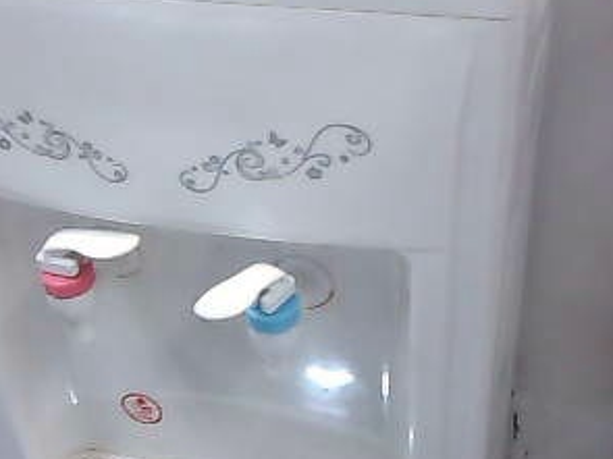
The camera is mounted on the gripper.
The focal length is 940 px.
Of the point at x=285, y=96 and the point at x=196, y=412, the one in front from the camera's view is the point at x=285, y=96.
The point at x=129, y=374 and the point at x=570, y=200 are 355 mm apart.
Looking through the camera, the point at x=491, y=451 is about 537 mm away.
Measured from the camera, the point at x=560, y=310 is 772 mm away.
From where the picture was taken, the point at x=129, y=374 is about 551 mm away.
